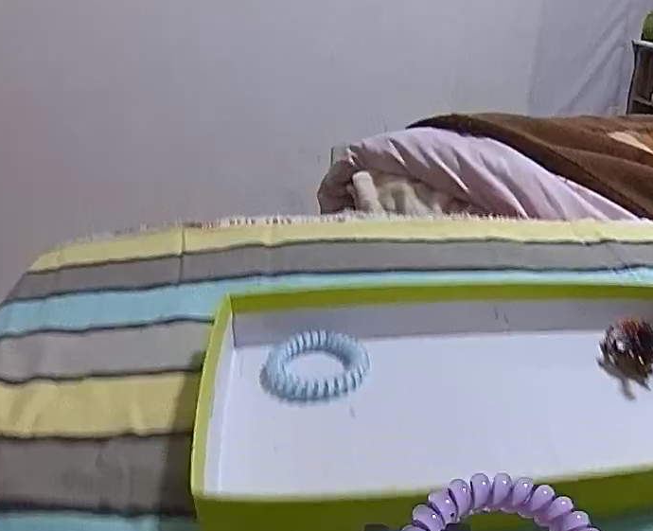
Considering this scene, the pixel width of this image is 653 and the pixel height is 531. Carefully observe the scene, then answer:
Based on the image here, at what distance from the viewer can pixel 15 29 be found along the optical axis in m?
1.003

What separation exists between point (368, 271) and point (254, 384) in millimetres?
147

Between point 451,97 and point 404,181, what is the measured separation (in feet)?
3.501

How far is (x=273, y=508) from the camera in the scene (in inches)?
7.37

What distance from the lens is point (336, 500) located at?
0.186 metres

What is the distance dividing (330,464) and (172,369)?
0.385ft

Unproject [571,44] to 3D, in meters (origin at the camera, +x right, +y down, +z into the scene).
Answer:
(0.854, -0.865, 1.926)

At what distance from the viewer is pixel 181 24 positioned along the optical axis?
3.943 ft

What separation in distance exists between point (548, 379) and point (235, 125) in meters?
1.201

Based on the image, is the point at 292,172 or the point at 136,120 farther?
the point at 292,172

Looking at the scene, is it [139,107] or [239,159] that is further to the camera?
[239,159]

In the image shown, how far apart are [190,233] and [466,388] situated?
284mm

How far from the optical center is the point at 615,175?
0.695 m

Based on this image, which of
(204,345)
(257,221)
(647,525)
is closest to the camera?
(647,525)

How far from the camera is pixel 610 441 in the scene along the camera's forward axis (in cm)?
24.8

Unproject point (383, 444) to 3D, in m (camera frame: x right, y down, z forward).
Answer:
(0.025, 0.080, 0.253)

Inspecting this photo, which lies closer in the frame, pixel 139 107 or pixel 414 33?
pixel 139 107

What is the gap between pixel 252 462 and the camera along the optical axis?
24.5cm

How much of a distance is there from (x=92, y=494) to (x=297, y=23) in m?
1.322

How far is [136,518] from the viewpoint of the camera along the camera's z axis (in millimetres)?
218

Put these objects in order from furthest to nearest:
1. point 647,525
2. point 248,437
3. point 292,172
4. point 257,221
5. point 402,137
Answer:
point 292,172 > point 402,137 > point 257,221 > point 248,437 > point 647,525

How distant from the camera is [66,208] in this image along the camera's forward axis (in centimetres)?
121.1

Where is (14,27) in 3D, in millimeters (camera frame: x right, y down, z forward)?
(-644, -513, 1001)
